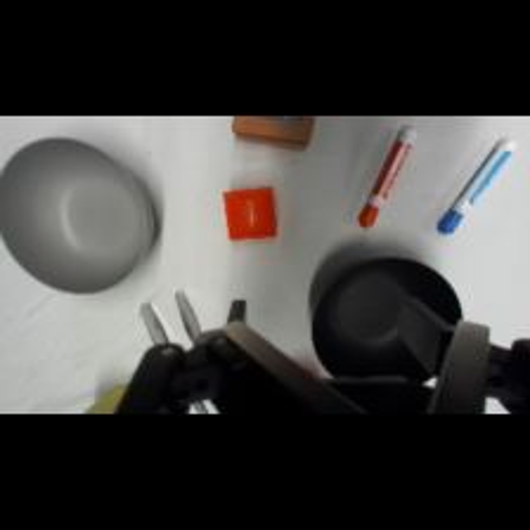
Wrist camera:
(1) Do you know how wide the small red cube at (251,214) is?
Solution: approx. 5.9cm
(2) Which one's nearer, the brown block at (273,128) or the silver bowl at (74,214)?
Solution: the brown block
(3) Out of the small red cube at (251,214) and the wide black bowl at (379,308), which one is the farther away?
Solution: the wide black bowl
